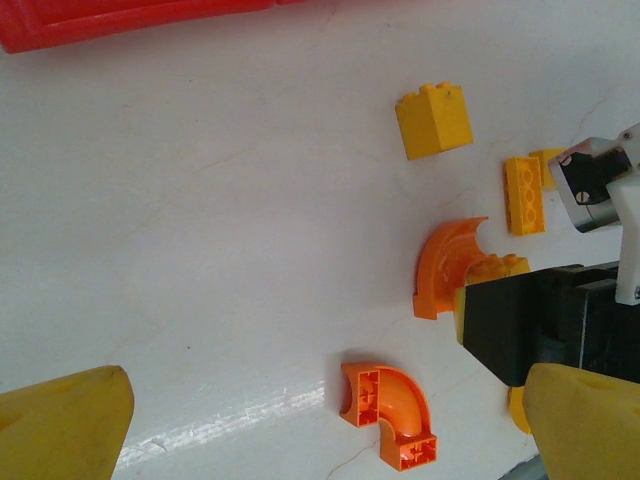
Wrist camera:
Work out how much the end effector should move sideways and vertically to point at the orange lego located at (383, 395). Use cm. Number only. Positive means left and down.
[-3.6, 11.7]

To reach the yellow brick located at (432, 114), how far do I go left or right, up or down, forward or back, in cm? Number only. Use signs: + is left and down and forward.
[-6.7, -3.6, 18.6]

How far forward must the end effector still travel before its fingertips draw level with the orange lego located at (383, 395), in cm? Number only.
10.6

